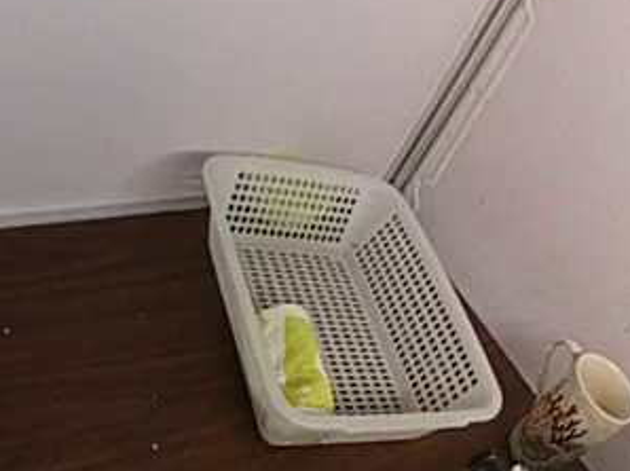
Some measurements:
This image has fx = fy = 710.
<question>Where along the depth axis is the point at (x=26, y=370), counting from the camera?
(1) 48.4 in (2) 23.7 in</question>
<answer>(2) 23.7 in</answer>
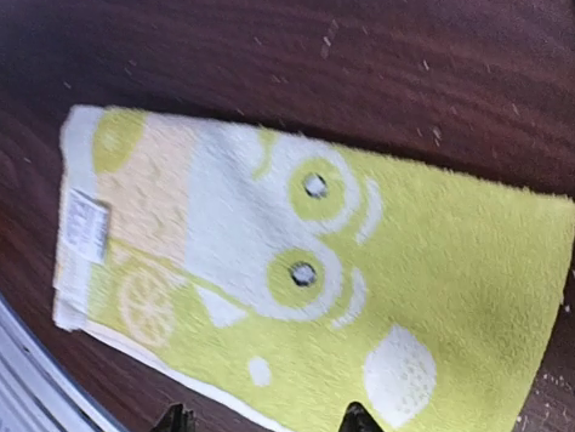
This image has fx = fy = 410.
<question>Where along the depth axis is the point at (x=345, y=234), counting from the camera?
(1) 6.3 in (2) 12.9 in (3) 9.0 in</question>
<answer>(1) 6.3 in</answer>
